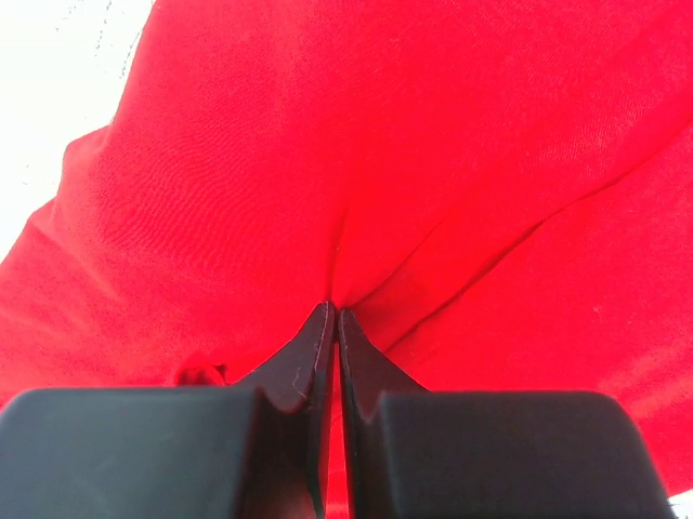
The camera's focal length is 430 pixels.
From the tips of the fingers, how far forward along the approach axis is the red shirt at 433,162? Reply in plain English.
The approach-axis offset between the TCP and the red shirt at 433,162 is 19 mm.

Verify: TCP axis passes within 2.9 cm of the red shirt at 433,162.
No

